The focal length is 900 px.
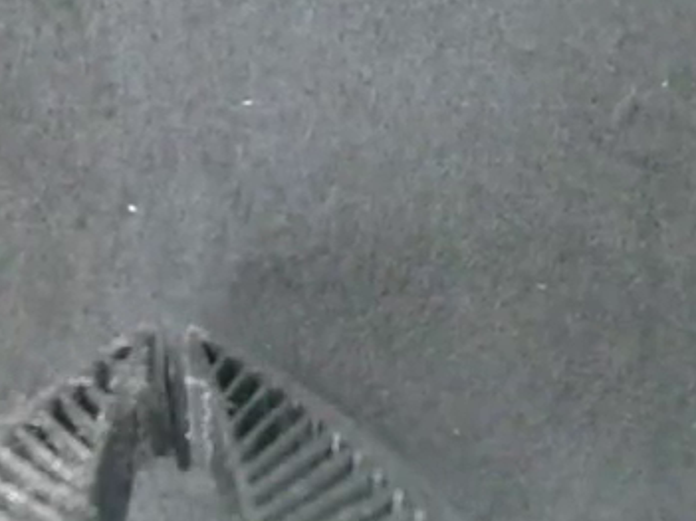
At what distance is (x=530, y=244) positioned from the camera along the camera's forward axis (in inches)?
5.89

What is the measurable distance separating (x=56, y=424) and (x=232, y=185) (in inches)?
2.09

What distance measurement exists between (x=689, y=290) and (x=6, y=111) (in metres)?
0.113

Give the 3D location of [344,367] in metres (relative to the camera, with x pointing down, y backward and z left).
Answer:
(0.017, -0.148, 0.001)

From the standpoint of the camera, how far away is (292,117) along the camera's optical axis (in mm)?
144

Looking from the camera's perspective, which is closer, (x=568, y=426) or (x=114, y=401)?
(x=114, y=401)

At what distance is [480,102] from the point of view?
147 millimetres

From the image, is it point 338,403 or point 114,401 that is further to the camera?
point 338,403

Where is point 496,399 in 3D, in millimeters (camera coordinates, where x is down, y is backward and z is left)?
(22, -151, -24)

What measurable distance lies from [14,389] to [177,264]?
0.033 meters

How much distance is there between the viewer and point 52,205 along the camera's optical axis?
0.140m

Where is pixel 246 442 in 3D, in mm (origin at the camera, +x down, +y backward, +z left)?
(22, -107, 12)

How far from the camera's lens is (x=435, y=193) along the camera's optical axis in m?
0.147

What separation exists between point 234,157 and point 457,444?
59mm

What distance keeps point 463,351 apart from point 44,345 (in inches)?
2.67

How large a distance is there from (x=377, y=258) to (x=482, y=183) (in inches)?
0.81

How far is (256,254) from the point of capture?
145 millimetres

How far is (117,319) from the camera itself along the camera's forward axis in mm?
142

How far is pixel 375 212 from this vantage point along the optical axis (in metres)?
0.146

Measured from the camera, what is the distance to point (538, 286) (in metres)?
0.150
